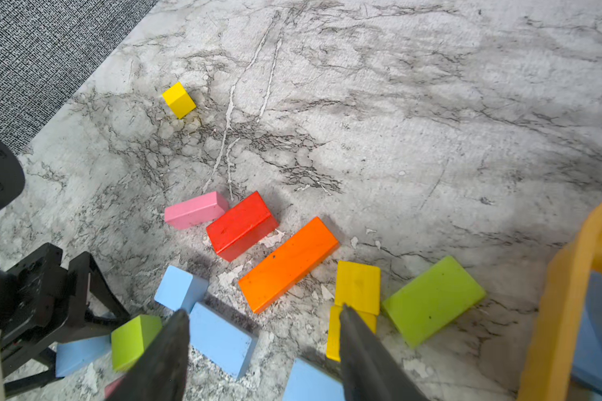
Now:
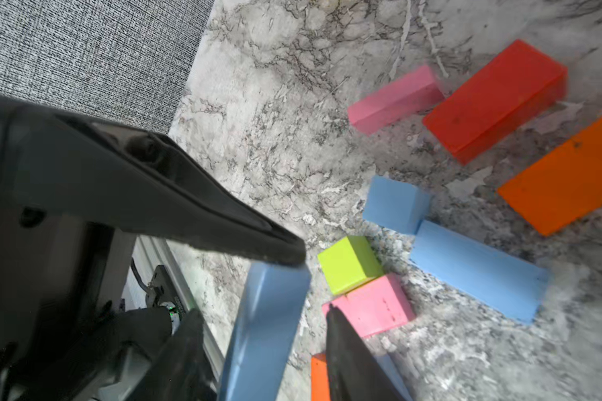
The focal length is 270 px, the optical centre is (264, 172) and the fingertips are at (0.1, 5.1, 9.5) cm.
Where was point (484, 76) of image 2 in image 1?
[240, 206]
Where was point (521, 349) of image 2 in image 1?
[236, 399]
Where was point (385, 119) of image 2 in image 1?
[191, 221]
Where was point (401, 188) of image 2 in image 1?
[183, 276]
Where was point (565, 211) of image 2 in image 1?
[264, 297]
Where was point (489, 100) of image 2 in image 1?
[238, 223]
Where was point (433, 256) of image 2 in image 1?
[196, 331]
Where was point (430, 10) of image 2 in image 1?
[232, 154]
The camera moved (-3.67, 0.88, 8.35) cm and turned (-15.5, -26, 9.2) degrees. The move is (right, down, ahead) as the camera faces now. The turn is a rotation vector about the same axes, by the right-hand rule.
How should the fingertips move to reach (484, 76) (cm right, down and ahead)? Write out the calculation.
In image 1: (240, 206)
Lens distortion: small
Corrected for the turn = (240, 206) rotated by (15.5, 26, -9.2) degrees = (368, 124)
Disparity in x = 368 - 484 = -116 px
Pixels from centre = 368 - 264 = 104 px
Depth = (focal length * move right - pixels from centre * move ahead) / disparity = (270 * (-3.67) - 104 * 8.35) / (-116) = (-990.9 - 868.4) / (-116) = -1859.3 / (-116) = 16.0 cm
Right of the camera ~ 13.1 cm
Down from the camera ~ -5.3 cm
Offset = (right, down, depth) - fingertips = (13.1, -5.3, 16.0) - (0.1, 5.1, 9.5) = (13.0, -10.4, 6.5) cm
Would closing now pinch that exact spot? no
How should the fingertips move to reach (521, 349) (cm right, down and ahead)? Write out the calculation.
In image 1: (236, 399)
Lens distortion: small
Corrected for the turn = (236, 399) rotated by (15.5, 26, -9.2) degrees = (386, 299)
Disparity in x = 386 - 521 = -135 px
Pixels from centre = 386 - 264 = 122 px
Depth = (focal length * move right - pixels from centre * move ahead) / disparity = (270 * (-3.67) - 122 * 8.35) / (-135) = (-990.9 - 1018.7) / (-135) = -2009.6 / (-135) = 14.9 cm
Right of the camera ~ 14.2 cm
Down from the camera ~ 9.2 cm
Offset = (right, down, depth) - fingertips = (14.2, 9.2, 14.9) - (0.1, 5.1, 9.5) = (14.1, 4.1, 5.4) cm
Would closing now pinch that exact spot? no
